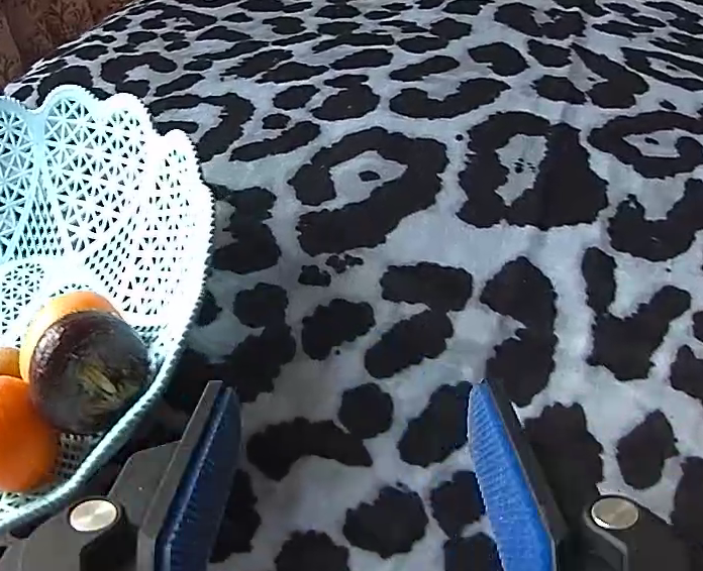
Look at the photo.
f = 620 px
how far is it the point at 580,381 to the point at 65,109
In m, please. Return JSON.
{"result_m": 0.245}

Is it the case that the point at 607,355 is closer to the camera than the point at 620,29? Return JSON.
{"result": true}

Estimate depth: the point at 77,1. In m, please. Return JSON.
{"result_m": 0.771}

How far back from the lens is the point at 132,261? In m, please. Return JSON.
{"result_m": 0.250}

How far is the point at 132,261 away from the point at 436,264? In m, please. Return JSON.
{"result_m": 0.125}

